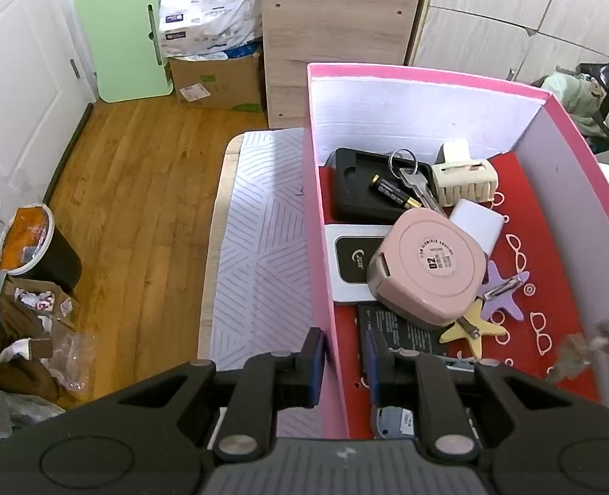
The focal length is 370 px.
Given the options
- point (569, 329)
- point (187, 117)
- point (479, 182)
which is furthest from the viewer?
point (187, 117)

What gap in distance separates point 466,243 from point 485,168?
80 mm

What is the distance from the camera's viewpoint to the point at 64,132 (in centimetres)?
120.7

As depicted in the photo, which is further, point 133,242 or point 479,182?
point 133,242

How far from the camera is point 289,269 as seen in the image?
0.266 meters

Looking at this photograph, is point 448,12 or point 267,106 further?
point 267,106

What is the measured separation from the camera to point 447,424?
0.062m

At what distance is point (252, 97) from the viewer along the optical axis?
1279mm

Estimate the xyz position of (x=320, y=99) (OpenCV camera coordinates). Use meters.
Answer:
(0.010, -0.106, 0.253)

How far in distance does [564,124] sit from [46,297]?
3.746 ft

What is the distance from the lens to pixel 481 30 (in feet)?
2.841

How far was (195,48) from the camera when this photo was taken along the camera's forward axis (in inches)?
43.43

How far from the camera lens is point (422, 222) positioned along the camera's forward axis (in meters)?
0.242

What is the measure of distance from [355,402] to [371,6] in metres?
1.024

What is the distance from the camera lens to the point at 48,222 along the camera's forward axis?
2.713 feet

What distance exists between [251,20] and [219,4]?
0.401 feet

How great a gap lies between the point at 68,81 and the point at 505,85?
61.21 inches

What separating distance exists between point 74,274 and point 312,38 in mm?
1001

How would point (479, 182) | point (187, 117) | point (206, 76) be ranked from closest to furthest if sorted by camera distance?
point (479, 182)
point (206, 76)
point (187, 117)

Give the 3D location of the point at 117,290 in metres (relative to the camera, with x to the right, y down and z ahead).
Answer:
(-0.559, 0.123, 0.999)

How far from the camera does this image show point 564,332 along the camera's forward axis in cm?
21.6

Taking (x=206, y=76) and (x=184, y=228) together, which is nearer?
(x=184, y=228)

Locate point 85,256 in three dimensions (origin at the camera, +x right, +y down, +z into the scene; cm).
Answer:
(-71.2, 2.5, 105.2)
